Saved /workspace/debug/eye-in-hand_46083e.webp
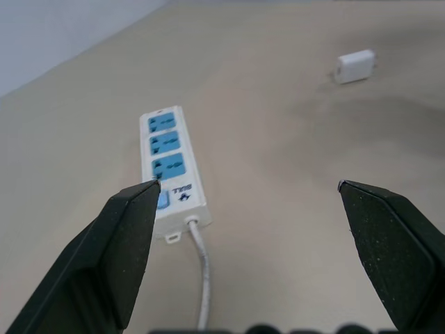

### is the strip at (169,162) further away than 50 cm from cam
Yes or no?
no

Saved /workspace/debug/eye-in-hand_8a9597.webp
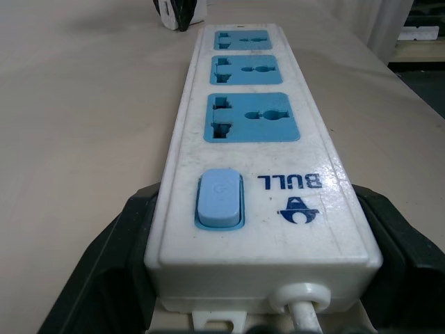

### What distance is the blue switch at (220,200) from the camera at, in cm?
7.1 cm

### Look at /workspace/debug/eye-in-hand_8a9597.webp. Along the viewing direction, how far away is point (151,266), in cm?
6.4 cm

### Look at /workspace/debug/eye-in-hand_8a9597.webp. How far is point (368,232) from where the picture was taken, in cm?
6.7 cm

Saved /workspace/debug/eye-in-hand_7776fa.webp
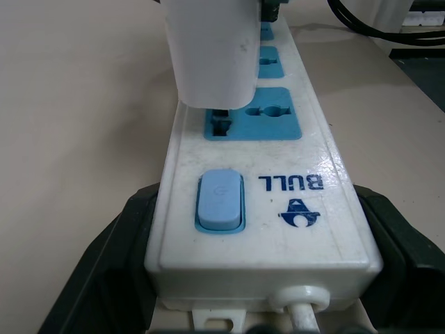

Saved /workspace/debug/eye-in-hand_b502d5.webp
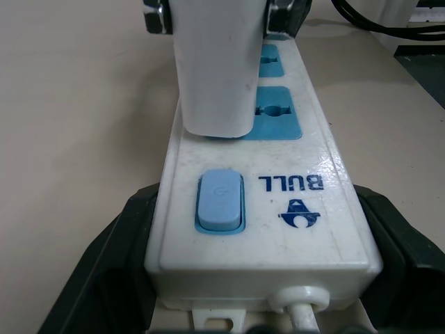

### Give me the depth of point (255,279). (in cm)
6.7 cm

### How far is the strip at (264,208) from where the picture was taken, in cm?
7.5 cm

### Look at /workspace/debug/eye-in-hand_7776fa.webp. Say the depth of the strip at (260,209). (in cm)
7.3 cm

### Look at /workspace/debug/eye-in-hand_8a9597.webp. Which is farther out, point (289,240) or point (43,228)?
point (43,228)

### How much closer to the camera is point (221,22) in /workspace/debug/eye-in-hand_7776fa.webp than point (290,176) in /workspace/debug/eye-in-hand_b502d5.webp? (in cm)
2.0 cm

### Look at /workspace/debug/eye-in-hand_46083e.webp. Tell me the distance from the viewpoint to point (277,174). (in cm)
30.1 cm

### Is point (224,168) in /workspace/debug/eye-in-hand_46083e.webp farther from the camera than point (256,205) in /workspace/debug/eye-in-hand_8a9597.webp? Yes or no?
yes

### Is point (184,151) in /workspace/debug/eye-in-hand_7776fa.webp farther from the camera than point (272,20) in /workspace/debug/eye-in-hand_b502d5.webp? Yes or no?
yes

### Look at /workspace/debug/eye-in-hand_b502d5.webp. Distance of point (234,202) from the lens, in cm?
7.3 cm

